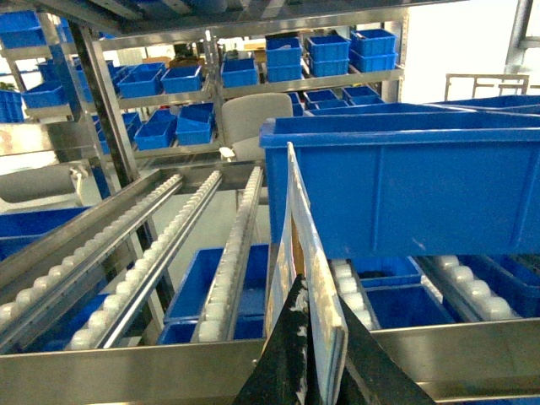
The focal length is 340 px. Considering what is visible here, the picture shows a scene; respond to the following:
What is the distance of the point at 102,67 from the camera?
2.992 feet

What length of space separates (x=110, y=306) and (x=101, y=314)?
0.064 ft

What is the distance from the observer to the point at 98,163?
3.368 ft

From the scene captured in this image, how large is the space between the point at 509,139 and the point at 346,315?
1.457 ft

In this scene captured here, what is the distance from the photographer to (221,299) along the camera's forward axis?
1.503ft

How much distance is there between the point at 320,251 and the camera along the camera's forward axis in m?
0.087

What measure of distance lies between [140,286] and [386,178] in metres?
0.398

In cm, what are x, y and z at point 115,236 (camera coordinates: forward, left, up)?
(75.5, 36.7, -5.6)

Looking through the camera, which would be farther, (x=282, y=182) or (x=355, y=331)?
(x=282, y=182)

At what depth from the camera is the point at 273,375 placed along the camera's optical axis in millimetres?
63

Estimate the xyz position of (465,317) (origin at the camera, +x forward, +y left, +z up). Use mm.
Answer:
(418, -226, -131)

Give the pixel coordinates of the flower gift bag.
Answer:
(305,254)

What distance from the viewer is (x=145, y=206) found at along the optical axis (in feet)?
2.981

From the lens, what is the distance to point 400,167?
1.434ft

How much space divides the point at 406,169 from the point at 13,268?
2.135ft

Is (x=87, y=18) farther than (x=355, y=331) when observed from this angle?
Yes

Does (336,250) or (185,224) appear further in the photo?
(185,224)

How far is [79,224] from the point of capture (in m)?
0.761
